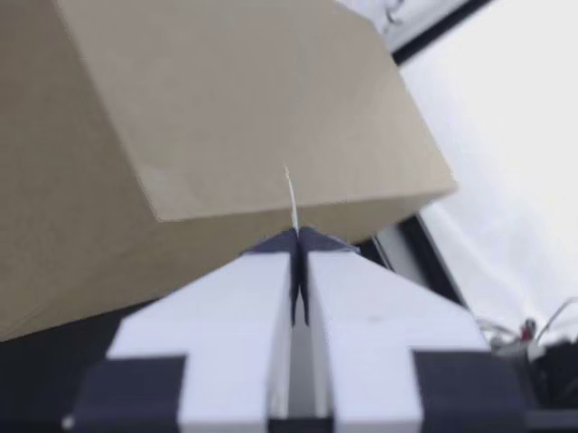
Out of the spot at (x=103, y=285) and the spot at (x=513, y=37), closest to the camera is the spot at (x=103, y=285).
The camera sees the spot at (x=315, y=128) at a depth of 33.6 cm.
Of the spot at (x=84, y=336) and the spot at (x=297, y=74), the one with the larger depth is the spot at (x=297, y=74).
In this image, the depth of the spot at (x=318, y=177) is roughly 30.8 cm.
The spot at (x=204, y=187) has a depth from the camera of 22.6 cm.
